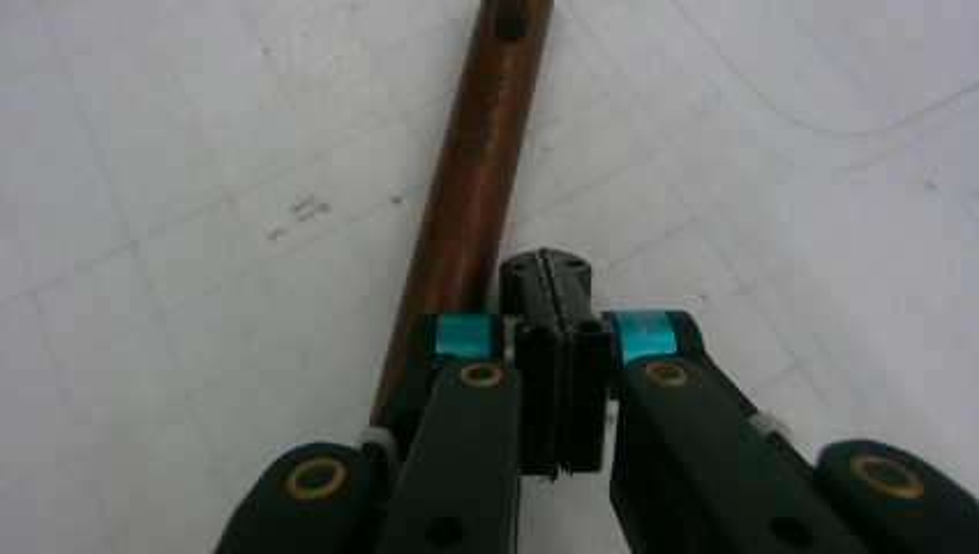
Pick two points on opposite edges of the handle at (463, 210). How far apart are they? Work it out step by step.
Physical span ≈ 1.5 cm
Edge pixels: (427, 201), (505, 222)
Apparent span = √((505 - 427)² + (222 - 201)²) = 81 px
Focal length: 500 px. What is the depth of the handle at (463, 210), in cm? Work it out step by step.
Depth = focal length · physical span / apparent span = 500 · 1.5 / 81 = 9.3 cm
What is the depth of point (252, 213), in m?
0.119
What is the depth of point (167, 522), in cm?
10.0
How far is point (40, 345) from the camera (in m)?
0.110
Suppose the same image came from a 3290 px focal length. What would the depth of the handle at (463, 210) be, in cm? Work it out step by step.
Depth = focal length · physical span / apparent span = 3290 · 1.5 / 81 = 60.9 cm
